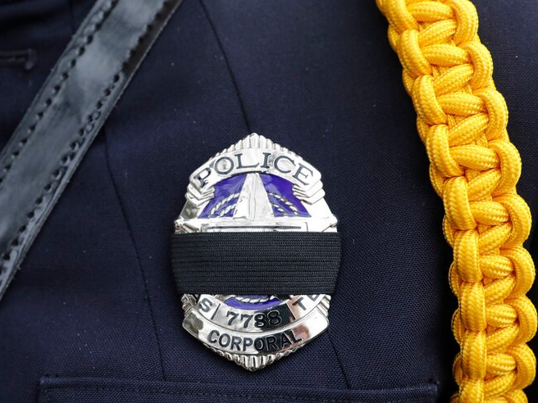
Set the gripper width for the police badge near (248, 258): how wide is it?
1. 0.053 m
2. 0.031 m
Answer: 1
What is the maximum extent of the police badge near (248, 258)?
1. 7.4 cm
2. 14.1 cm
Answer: 1
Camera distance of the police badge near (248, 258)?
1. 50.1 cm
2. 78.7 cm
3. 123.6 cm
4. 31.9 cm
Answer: 4
